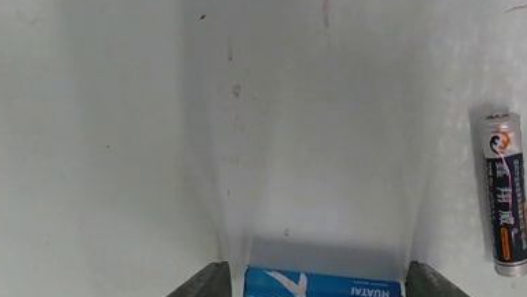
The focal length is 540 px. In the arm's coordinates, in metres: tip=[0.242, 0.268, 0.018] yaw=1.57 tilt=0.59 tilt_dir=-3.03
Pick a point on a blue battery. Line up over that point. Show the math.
Blue battery: at (277, 288)
Spot straight below the gripper: (317, 275)
Gap right in the picture ≈ -0.010 m
Gap up in the picture ≈ -0.001 m
Picture right, in the arm's axes = (cos(yaw), sin(yaw)) = (cos(1.57), sin(1.57)) = (0.001, 1.000)
Picture up, in the arm's axes = (-sin(yaw), cos(yaw)) = (-1.000, 0.001)
Move = gap right × picture right + gap up × picture up = -0.010 × (0.001, 1.000) + (-0.001) × (-1.000, 0.001) = (0.001, -0.010) m
Goal = tip + move = (0.242, 0.268) + (0.001, -0.010) = (0.243, 0.258) m
Distance to move = √(0.001² + (-0.010)²) = 0.010 m
Lined up before the move (within 0.02 m)? 0.010 < 0.02, so yes
